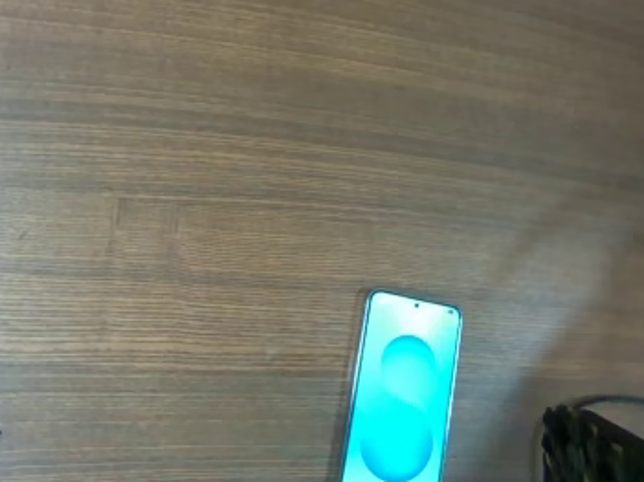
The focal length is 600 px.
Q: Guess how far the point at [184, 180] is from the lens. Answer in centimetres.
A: 38.1 cm
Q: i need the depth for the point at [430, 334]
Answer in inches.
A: 16.2 in
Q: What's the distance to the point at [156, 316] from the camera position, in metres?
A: 0.364 m
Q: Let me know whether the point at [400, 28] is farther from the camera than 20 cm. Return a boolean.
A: true
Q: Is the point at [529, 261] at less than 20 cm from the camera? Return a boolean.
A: false
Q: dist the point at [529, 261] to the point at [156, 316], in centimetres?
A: 27.5 cm
